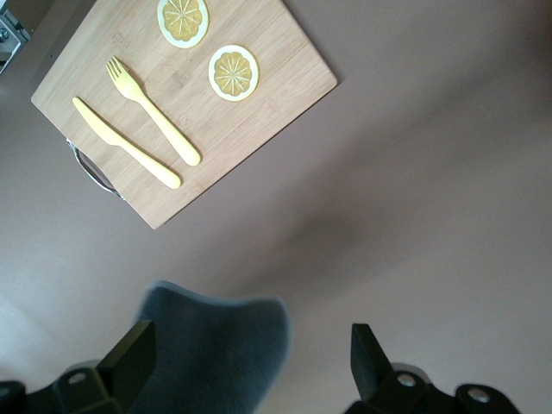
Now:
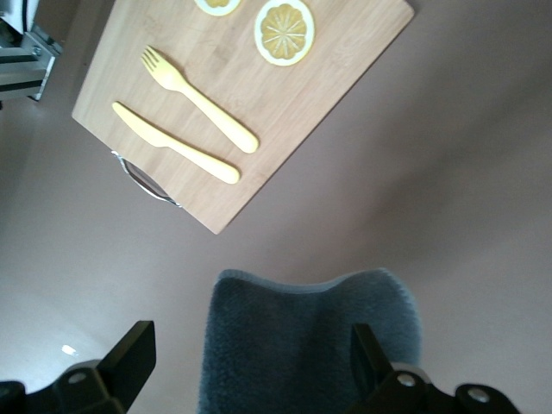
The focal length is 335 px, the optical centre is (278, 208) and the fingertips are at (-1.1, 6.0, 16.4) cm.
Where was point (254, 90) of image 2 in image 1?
[202, 114]
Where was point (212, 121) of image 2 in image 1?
[163, 132]
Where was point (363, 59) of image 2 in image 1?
[294, 109]
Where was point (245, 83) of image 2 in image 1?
[196, 106]
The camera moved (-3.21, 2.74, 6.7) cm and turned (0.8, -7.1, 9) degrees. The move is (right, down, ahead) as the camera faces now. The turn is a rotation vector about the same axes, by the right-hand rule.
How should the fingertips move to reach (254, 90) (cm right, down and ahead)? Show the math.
Match in image 1: (202, 114)
Lens distortion: small
Without the rotation = (202, 114) rotated by (-0.8, 7.1, -9) degrees = (232, 131)
Parallax in y = 131 − 90 = 41 px
Pixels from centre = 131 − 208 = -77 px
Depth = (focal length × move down − pixels from centre × move ahead) ÷ parallax = (335 × 2.74 − (-77) × 6.7) ÷ 41 = (917.9 − (-515.9)) ÷ 41 = 1433.8 ÷ 41 = 35.0 cm
Right of the camera = (x − centre x) × depth ÷ focal length = (254 − 278) × 35.0 ÷ 335 = -2.5 cm
Down from the camera = (y − centre y) × depth ÷ focal length = (90 − 208) × 35.0 ÷ 335 = -12.3 cm
Offset = (right, down, depth) − fingertips = (-2.5, -12.3, 35.0) − (-1.1, 6.0, 16.4) = (-1.4, -18.3, 18.6) cm
If I closed now, would that point be between the fingertips? no
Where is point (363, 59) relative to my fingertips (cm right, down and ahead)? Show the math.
Match in image 1: (294, 109)
Lens distortion: small
Without the rotation = (294, 109) rotated by (-0.8, 7.1, -9) degrees = (320, 108)
Parallax in y = 108 − 59 = 49 px
Pixels from centre = 108 − 208 = -100 px
Depth = (focal length × move down − pixels from centre × move ahead) ÷ parallax = (335 × 2.74 − (-100) × 6.7) ÷ 49 = (917.9 − (-670)) ÷ 49 = 1587.9 ÷ 49 = 32.4 cm
Right of the camera = (x − centre x) × depth ÷ focal length = (363 − 278) × 32.4 ÷ 335 = 8.2 cm
Down from the camera = (y − centre y) × depth ÷ focal length = (59 − 208) × 32.4 ÷ 335 = -14.4 cm
Offset = (right, down, depth) − fingertips = (8.2, -14.4, 32.4) − (-1.1, 6.0, 16.4) = (9.3, -20.4, 16.0) cm
If I closed now, would that point be between the fingertips? no
